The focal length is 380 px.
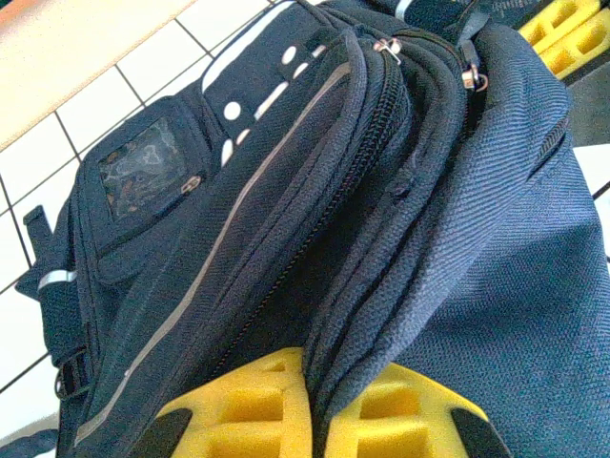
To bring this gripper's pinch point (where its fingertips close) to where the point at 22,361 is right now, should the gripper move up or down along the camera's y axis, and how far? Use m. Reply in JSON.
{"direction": "down", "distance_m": 0.090}

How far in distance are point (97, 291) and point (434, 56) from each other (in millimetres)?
290

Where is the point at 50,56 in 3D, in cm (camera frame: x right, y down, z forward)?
(-30.4, -21.0, 44.9)

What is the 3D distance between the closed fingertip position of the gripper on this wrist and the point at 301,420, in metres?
0.033

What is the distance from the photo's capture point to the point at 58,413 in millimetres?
324

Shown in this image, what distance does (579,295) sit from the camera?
10.7 cm

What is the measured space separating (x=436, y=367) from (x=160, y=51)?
51.6 centimetres

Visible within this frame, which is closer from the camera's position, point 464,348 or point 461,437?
point 461,437

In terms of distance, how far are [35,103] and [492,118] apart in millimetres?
564

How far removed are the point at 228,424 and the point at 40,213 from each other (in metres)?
0.465

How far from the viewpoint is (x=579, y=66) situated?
15.0 cm

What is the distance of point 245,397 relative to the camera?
0.234ft

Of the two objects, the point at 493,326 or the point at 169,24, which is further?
the point at 169,24

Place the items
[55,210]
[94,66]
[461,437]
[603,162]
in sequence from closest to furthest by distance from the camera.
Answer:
[461,437] < [603,162] < [55,210] < [94,66]

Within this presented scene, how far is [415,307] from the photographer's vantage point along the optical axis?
0.226 feet

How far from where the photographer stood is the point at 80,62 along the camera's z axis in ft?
1.546

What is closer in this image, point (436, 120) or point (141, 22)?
point (436, 120)

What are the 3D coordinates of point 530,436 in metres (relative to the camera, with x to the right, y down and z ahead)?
(0.057, 0.052, 0.094)

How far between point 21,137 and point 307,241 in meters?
0.554

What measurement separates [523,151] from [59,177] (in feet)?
1.611

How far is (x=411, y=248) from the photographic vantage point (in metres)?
0.074

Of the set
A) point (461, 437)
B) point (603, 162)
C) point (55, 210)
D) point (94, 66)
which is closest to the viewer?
point (461, 437)

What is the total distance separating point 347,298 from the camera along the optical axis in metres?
0.072

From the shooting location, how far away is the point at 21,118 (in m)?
0.477

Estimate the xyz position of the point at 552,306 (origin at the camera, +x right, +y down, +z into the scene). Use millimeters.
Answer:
(71, 22, 106)

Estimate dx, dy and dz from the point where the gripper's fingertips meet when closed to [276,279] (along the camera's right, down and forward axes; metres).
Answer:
(-0.008, -0.022, 0.005)

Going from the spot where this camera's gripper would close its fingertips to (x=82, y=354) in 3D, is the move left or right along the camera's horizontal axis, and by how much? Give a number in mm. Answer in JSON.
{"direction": "left", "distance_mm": 170}
